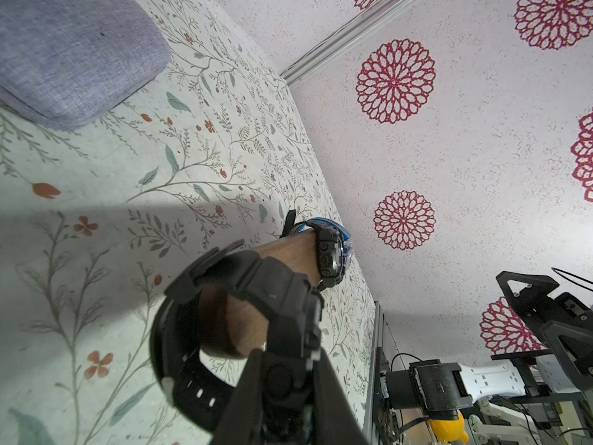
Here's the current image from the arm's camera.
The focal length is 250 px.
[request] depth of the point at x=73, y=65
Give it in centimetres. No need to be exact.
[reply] 14
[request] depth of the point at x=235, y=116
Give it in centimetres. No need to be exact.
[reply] 35
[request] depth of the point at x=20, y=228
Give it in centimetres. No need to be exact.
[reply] 12
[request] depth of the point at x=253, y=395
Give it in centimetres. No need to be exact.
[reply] 6
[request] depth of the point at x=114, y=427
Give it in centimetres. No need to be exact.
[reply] 13
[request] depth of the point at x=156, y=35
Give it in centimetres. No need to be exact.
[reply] 22
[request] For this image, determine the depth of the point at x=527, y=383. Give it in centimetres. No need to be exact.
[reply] 51
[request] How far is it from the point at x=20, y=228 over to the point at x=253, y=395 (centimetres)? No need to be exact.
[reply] 14
